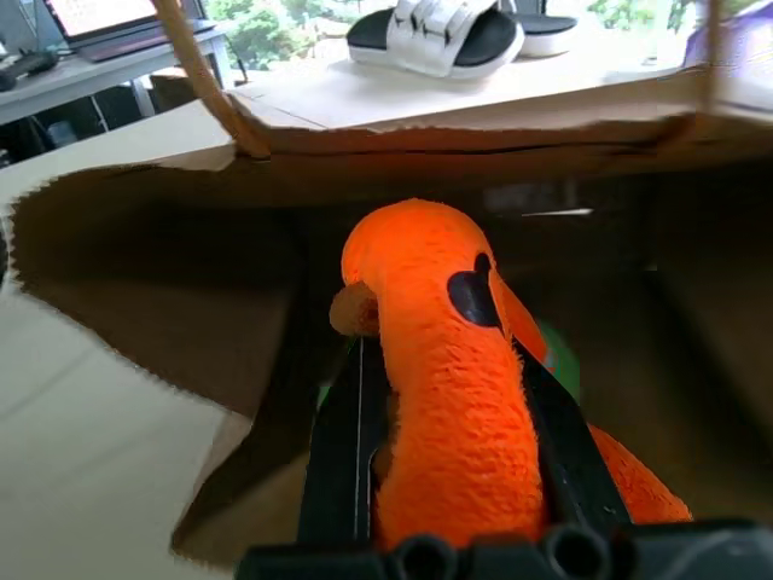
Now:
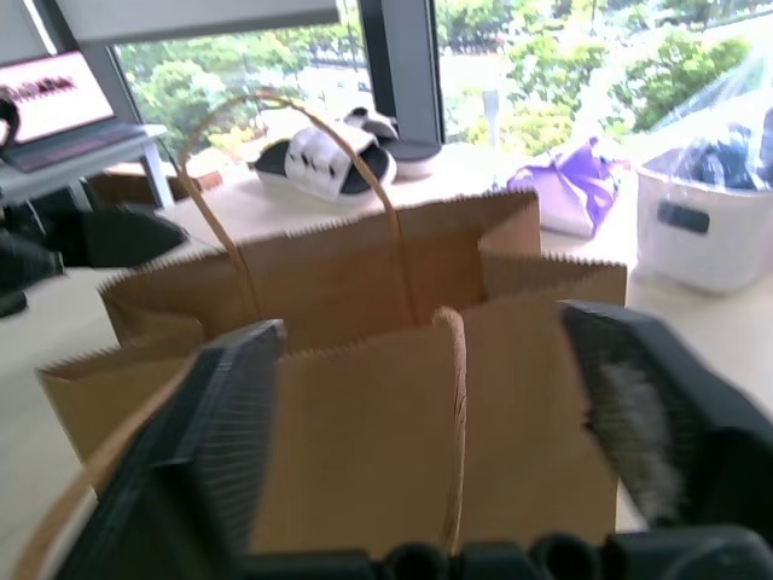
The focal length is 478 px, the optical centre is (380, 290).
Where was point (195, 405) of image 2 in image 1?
on the gripper
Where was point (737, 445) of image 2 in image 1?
on the gripper
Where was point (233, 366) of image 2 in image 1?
on the gripper
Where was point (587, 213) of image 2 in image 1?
out of view
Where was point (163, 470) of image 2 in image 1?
on the gripper
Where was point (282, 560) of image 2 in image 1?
on the gripper
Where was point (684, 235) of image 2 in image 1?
out of view
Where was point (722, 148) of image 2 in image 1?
out of view
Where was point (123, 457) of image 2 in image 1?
on the gripper
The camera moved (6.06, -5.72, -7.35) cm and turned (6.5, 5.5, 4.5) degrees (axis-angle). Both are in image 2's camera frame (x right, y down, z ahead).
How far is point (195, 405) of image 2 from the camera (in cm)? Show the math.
Same point in image 1: it moves with the camera, so can't triangulate
Depth by eye ≈ 7.0 cm
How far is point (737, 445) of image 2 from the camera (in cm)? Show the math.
Same point in image 1: it moves with the camera, so can't triangulate
Depth by eye ≈ 6.1 cm
